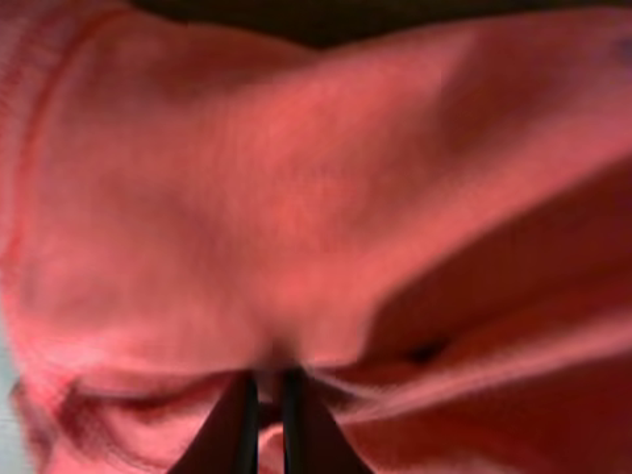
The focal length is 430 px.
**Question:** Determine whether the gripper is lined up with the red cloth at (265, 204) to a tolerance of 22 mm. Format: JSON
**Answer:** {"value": false}

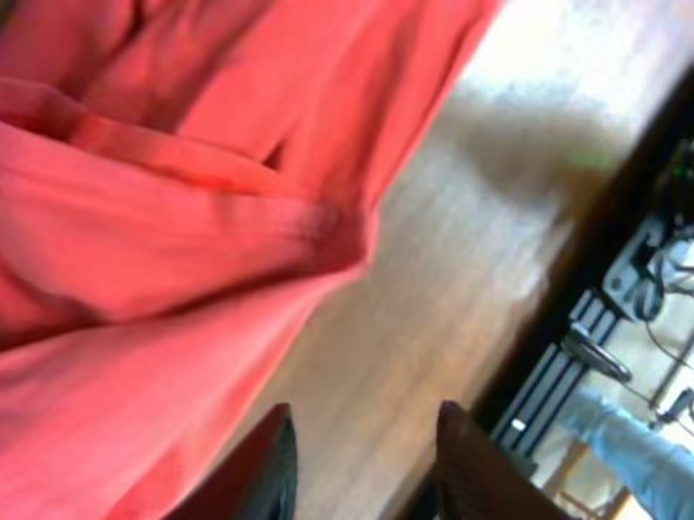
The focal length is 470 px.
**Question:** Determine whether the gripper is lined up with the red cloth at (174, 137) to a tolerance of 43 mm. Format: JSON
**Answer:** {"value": false}

